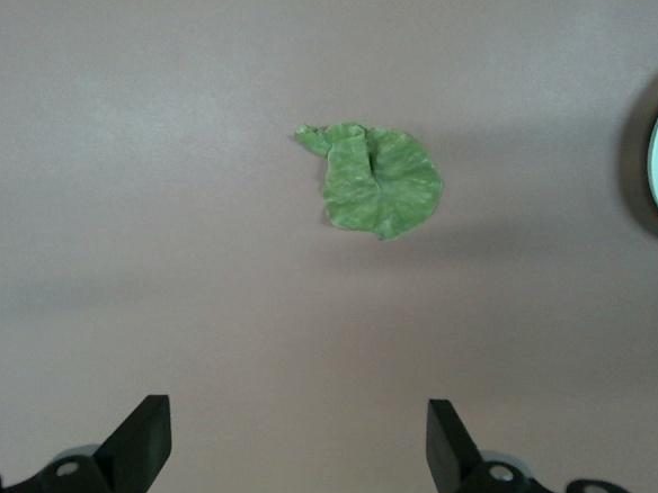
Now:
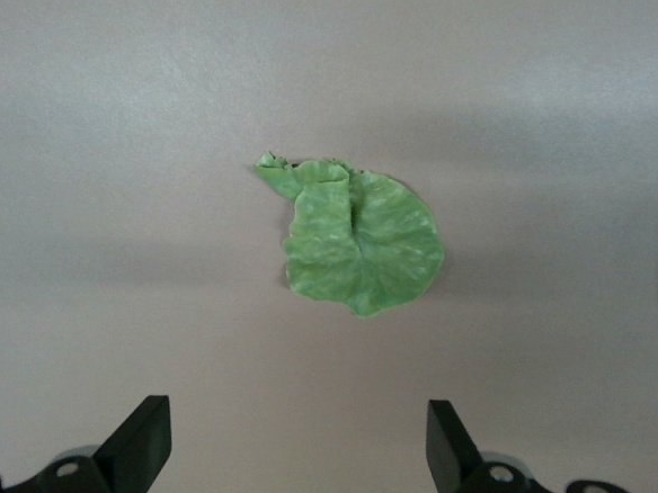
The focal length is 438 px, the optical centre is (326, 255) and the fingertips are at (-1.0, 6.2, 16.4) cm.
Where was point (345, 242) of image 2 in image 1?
[367, 181]
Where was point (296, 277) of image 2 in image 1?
[335, 213]
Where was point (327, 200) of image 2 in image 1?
[350, 152]
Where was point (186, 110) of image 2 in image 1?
[240, 102]
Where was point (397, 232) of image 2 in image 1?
[405, 169]
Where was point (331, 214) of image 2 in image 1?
[355, 161]
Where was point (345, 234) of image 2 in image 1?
[367, 175]
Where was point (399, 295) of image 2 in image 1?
[413, 218]
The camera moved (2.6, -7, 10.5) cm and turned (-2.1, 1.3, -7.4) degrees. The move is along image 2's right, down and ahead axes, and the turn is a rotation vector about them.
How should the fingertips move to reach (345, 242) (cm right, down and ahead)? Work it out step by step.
Match in image 1: (367, 181)
Lens distortion: small
With the camera's turn undone = (367, 181) rotated by (2.1, -1.3, 7.4) degrees = (368, 170)
Shift in y = 170 − 242 = -72 px
Pixels from centre = 170 − 255 = -85 px
Depth = (focal length × move down − pixels from centre × move ahead) ÷ shift = (438 × (-7) − (-85) × 10.5) ÷ (-72) = (-3066 − (-892.5)) ÷ (-72) = -2173.5 ÷ (-72) = 30.2 cm
Right of the camera = (x − centre x) × depth ÷ focal length = (345 − 326) × 30.2 ÷ 438 = 1.3 cm
Down from the camera = (y − centre y) × depth ÷ focal length = (242 − 255) × 30.2 ÷ 438 = -0.9 cm
From the fingertips = (right, down, depth) − fingertips = (1.3, -0.9, 30.2) − (-1.0, 6.2, 16.4) = (2.3, -7.1, 13.8) cm
Between the fingers? no
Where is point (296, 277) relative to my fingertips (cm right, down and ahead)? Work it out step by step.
Match in image 1: (335, 213)
Lens distortion: small
With the camera's turn undone = (335, 213) rotated by (2.1, -1.3, 7.4) degrees = (331, 198)
Shift in y = 198 − 277 = -79 px
Pixels from centre = 198 − 255 = -57 px
Depth = (focal length × move down − pixels from centre × move ahead) ÷ shift = (438 × (-7) − (-57) × 10.5) ÷ (-79) = (-3066 − (-598.5)) ÷ (-79) = -2467.5 ÷ (-79) = 31.2 cm
Right of the camera = (x − centre x) × depth ÷ focal length = (296 − 326) × 31.2 ÷ 438 = -2.1 cm
Down from the camera = (y − centre y) × depth ÷ focal length = (277 − 255) × 31.2 ÷ 438 = 1.6 cm
From the fingertips = (right, down, depth) − fingertips = (-2.1, 1.6, 31.2) − (-1.0, 6.2, 16.4) = (-1.1, -4.6, 14.8) cm
Between the fingers? no
